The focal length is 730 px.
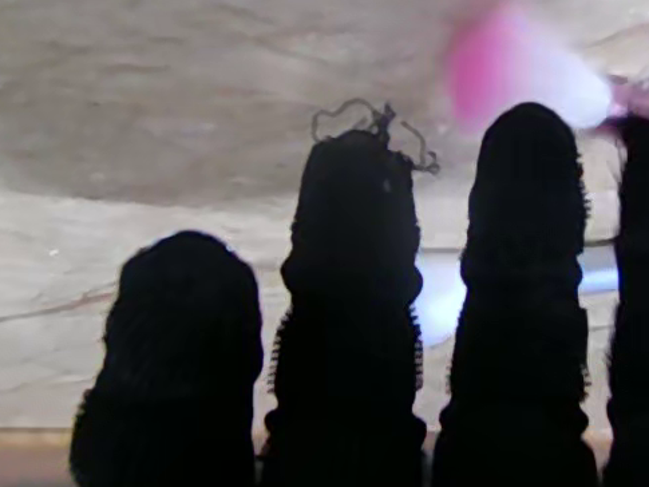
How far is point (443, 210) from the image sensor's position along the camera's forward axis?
195 mm

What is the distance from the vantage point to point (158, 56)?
143 millimetres

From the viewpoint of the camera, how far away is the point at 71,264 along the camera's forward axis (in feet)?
0.76

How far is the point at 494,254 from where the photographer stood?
0.347 ft

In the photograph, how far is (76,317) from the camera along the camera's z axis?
27.4 cm

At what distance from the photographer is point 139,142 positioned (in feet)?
0.56

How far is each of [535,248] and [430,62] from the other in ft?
0.17

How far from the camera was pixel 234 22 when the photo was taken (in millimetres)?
133

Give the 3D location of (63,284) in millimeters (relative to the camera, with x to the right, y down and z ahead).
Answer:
(-79, 12, 248)

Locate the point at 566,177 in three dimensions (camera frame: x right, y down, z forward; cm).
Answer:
(3.7, -1.0, 10.6)

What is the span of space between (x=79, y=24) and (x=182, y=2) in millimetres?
20

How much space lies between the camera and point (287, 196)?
0.19 m

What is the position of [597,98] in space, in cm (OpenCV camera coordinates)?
(5.8, -3.1, 14.5)

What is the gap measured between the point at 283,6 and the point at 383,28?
1.8 centimetres

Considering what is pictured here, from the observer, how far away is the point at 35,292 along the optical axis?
0.25 metres
